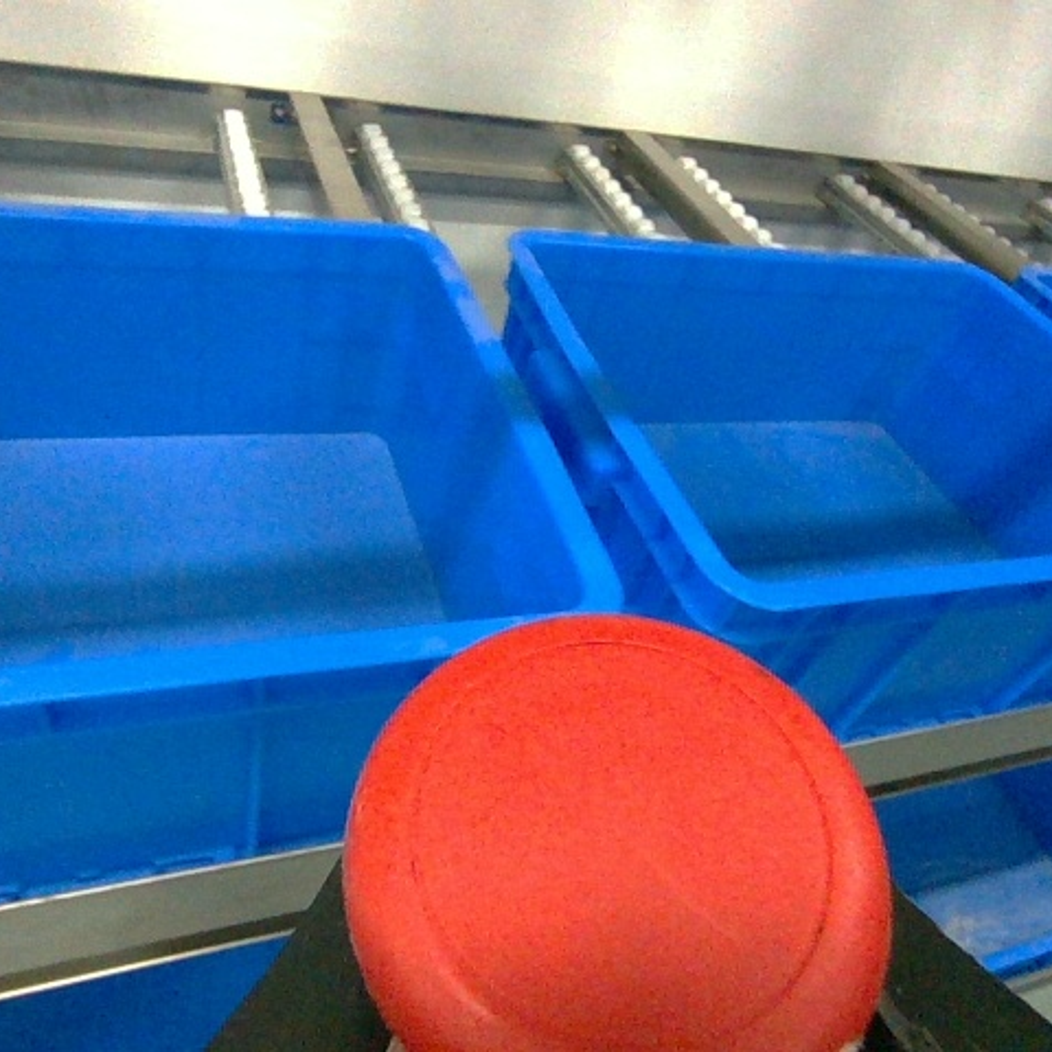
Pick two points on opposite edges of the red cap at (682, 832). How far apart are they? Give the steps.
Real size ≈ 4.0 cm
Opposite edges: (347, 832), (879, 832)
Size in pixels = 879 - 347 = 532 px
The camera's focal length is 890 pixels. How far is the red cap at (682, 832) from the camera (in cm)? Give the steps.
Distance = focal length × real size / size in pixels = 890 × 4.0 / 532 = 6.7 cm
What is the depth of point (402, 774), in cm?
6.5
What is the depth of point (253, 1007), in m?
0.069
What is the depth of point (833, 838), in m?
0.062
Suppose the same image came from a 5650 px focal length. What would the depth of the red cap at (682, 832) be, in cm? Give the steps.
Distance = focal length × real size / size in pixels = 5650 × 4.0 / 532 = 42.5 cm
